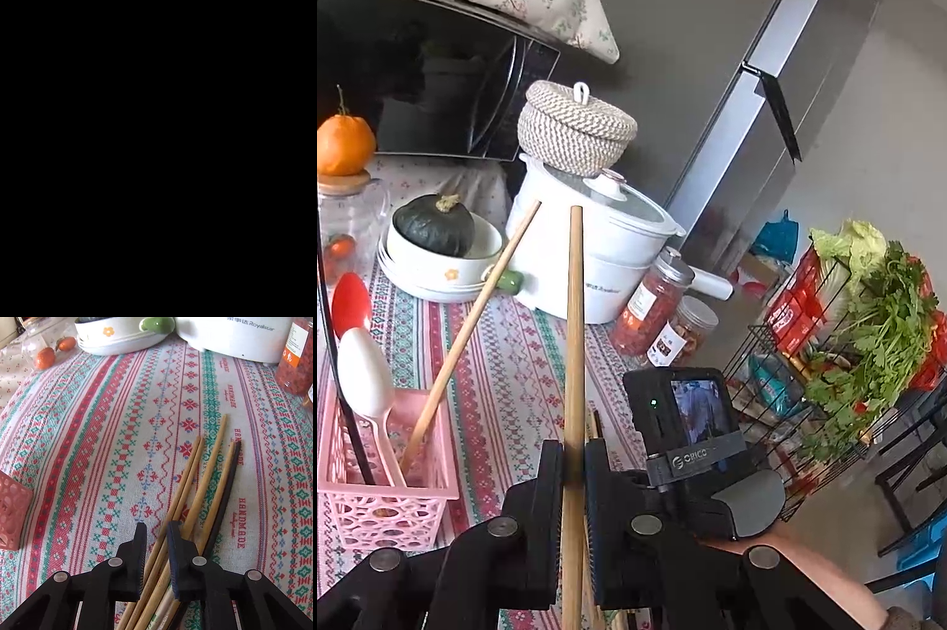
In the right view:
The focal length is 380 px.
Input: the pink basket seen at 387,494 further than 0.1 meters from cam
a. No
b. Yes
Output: b
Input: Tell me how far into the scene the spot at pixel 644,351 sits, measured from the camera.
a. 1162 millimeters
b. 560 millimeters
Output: b
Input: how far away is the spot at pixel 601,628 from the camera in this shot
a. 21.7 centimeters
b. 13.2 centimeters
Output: a
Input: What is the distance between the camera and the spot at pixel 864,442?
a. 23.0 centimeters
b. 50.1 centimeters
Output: b
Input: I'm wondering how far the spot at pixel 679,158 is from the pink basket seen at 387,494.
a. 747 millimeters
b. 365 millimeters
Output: a
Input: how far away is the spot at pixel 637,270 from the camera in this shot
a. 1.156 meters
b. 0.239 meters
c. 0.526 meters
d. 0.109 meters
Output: c
